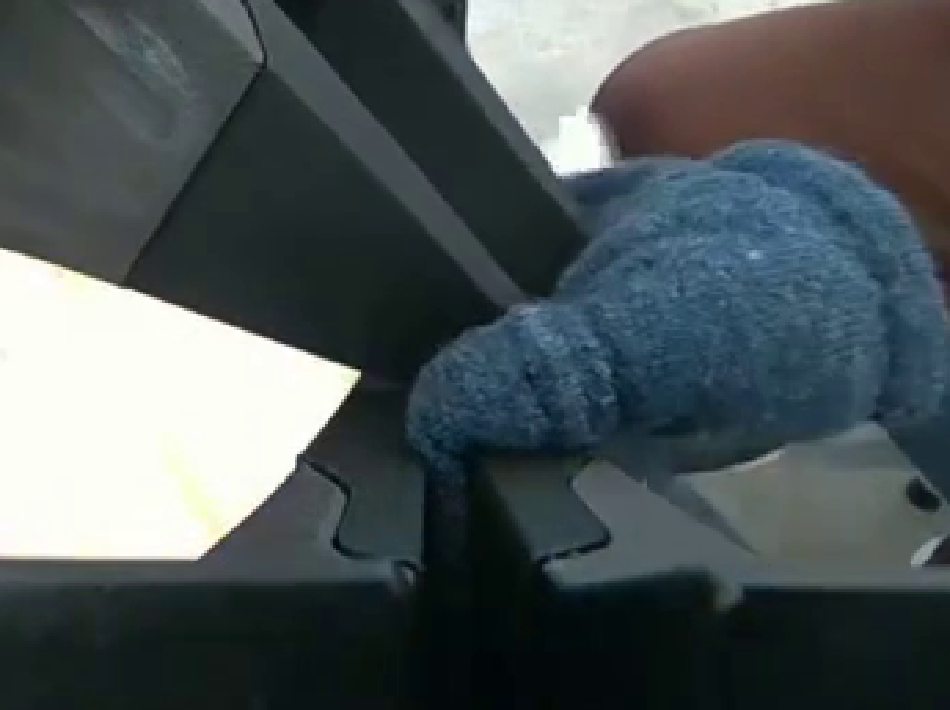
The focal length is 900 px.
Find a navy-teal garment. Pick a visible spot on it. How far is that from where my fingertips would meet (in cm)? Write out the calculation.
Where the fingertips would meet: at (428, 388), depth: about 11.0 cm
Navy-teal garment: at (667, 323), depth: about 8.1 cm
Ahead = object depth - fingertip depth = 8.1 - 11.0 = -2.9 cm
Right of the fingertips: about 1.9 cm
Down from the fingertips: about -1.1 cm
Straight-line distance = sqrt(ahead^2 + right^2 + down^2) = sqrt((-2.9)^2 + 1.9^2 + (-1.1)^2) = 3.6 cm
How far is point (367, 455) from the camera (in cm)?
7.4
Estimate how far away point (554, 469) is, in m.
0.071
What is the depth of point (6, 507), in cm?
41.9
